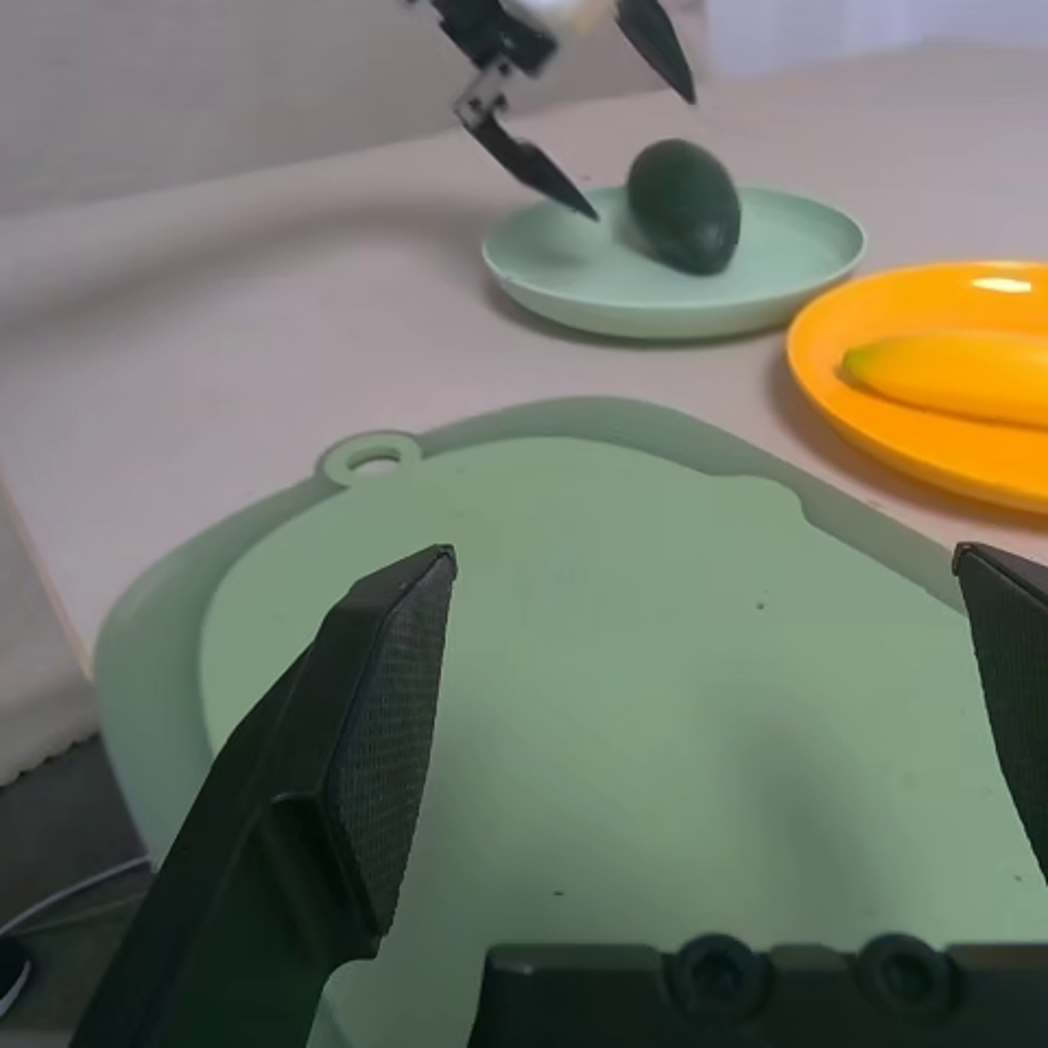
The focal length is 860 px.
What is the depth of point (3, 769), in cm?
106.4
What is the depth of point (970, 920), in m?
0.178
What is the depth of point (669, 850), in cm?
19.2
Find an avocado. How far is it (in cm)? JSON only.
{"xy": [682, 197], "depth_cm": 44.2}
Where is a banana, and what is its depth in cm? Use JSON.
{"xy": [992, 376], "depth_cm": 31.6}
